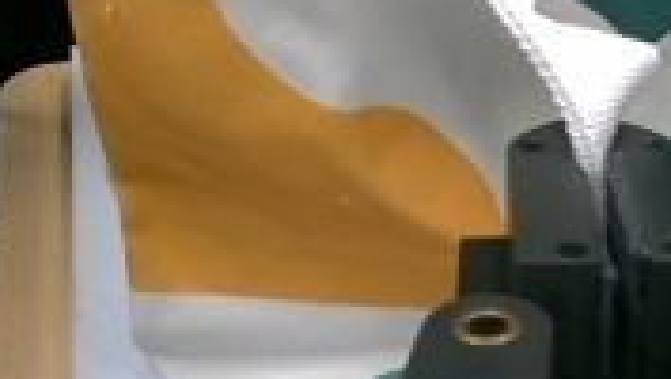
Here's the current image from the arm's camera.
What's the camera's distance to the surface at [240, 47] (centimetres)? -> 20.8 centimetres
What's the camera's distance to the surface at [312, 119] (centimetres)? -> 21.4 centimetres
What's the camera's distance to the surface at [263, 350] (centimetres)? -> 28.3 centimetres
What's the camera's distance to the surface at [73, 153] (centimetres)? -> 48.0 centimetres
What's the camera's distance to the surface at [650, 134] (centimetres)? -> 11.9 centimetres
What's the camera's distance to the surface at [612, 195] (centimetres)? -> 9.5 centimetres
